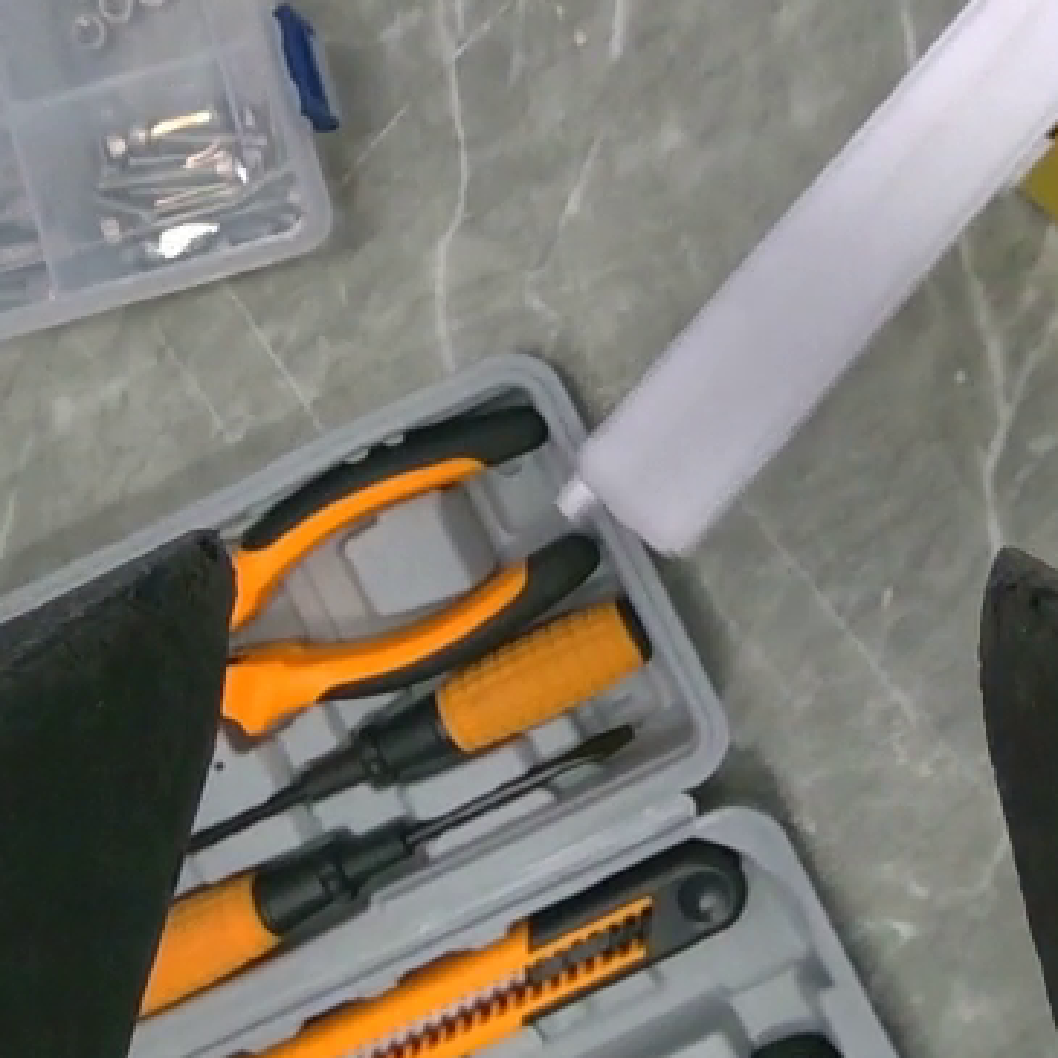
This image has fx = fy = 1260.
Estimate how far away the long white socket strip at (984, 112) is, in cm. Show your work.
True size: about 3.1 cm
Edges: (922, 58), (1036, 157)
Size in pixels = sqrt((1036 - 922)^2 + (157 - 58)^2) = 151 px
Distance = focal length * true size / size in pixels = 1260 * 3.1 / 151 = 25.9 cm
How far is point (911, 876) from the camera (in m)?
0.344
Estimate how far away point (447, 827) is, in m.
0.325
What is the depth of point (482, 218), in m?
0.339
